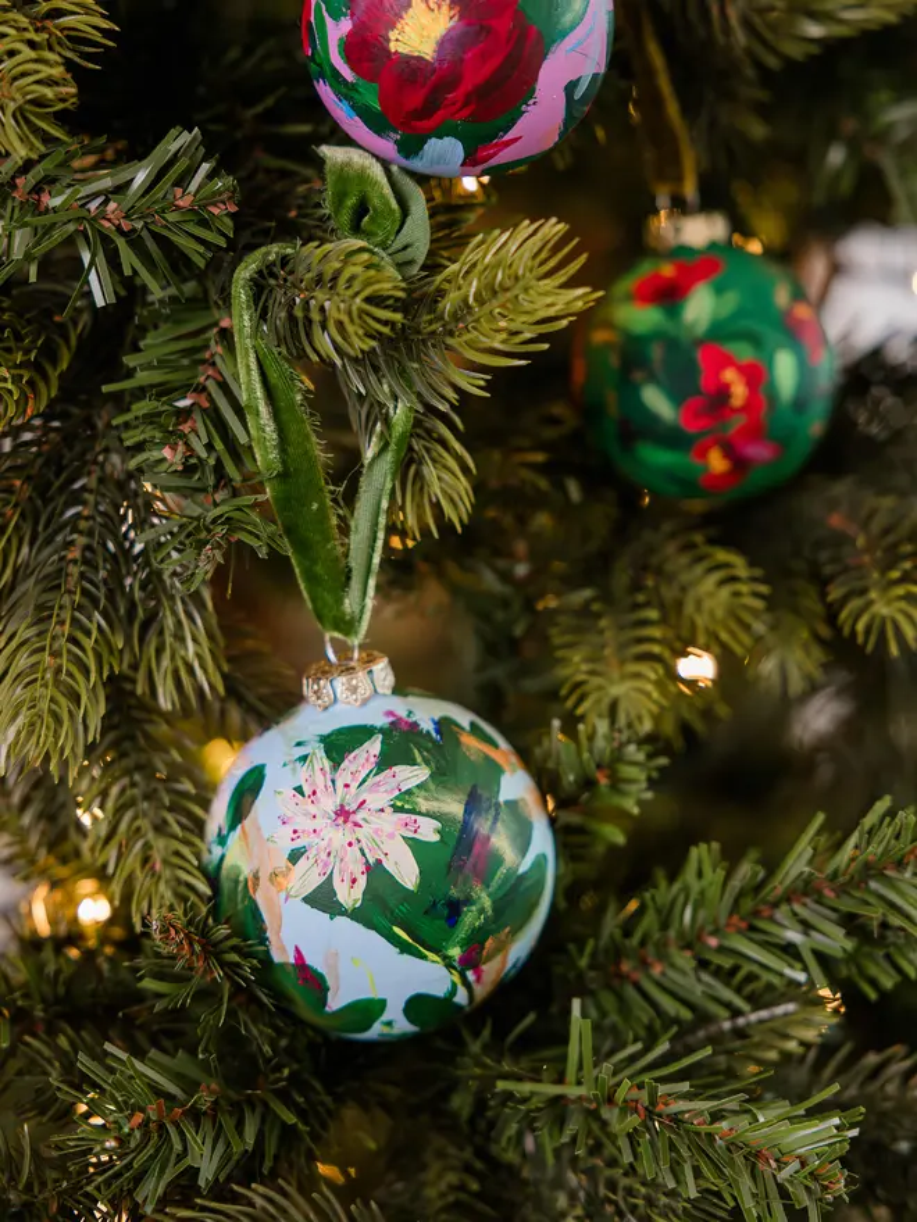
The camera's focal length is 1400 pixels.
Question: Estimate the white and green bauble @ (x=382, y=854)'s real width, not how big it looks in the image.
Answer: about 7.7 cm

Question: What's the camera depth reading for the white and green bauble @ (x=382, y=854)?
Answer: about 31.1 cm

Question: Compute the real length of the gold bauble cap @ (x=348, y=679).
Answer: about 2.2 cm

